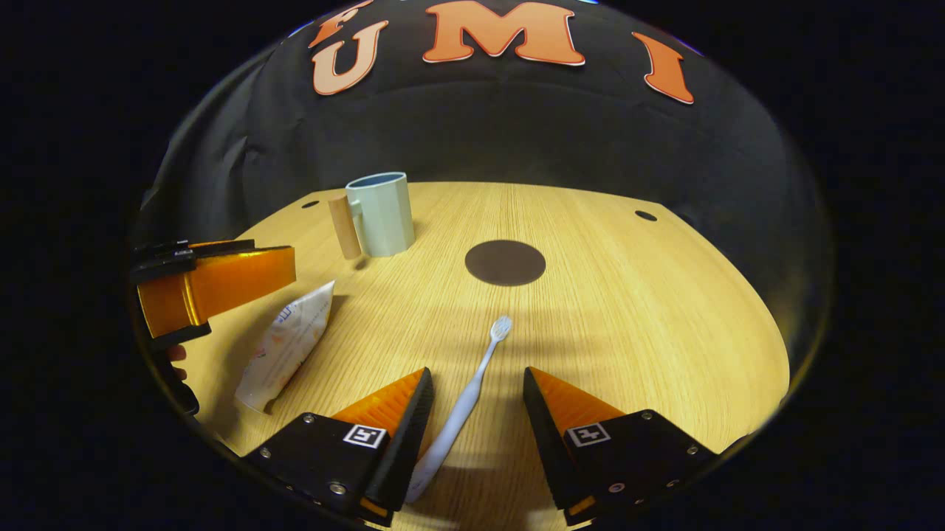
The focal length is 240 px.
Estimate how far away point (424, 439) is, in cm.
10.6
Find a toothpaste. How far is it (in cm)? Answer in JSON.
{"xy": [284, 346], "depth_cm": 12.3}
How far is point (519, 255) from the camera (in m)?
0.259
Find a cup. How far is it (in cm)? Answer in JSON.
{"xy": [382, 214], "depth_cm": 23.2}
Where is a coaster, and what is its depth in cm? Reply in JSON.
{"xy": [506, 262], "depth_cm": 25.0}
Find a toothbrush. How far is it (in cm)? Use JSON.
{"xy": [465, 402], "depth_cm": 12.4}
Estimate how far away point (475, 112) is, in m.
0.396
